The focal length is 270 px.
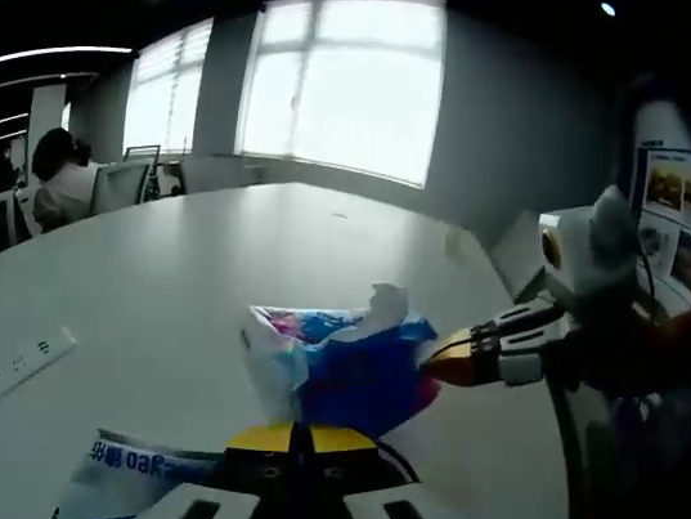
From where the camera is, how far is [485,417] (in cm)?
21.7

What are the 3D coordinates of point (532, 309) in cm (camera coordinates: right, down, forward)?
(15.1, 3.4, 17.8)

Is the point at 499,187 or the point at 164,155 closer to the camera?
the point at 499,187

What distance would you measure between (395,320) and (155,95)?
370.3cm

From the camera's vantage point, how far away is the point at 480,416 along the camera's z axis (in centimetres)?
21.8

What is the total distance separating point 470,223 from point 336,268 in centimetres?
158.8

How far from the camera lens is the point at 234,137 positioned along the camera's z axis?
2147mm

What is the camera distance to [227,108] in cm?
205.7

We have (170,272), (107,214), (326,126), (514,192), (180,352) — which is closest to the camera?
(180,352)

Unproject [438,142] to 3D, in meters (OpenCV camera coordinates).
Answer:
(0.628, -0.793, 1.637)

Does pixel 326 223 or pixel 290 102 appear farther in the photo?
pixel 290 102

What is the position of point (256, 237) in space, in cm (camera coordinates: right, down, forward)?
(-18.3, -4.8, 54.6)

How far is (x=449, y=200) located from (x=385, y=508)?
75.47 inches

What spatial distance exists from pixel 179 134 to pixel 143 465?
3201mm

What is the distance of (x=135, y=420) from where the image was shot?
0.144m

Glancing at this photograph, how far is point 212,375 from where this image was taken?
8.45 inches

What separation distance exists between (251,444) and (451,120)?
6.304 ft

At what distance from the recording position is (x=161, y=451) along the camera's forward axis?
0.126 meters

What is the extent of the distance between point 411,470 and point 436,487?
0.089 feet

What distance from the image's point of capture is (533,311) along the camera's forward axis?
0.175 meters

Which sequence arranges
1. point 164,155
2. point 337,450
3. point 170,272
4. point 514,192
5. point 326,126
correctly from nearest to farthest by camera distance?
1. point 337,450
2. point 170,272
3. point 514,192
4. point 326,126
5. point 164,155

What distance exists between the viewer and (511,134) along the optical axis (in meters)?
1.423
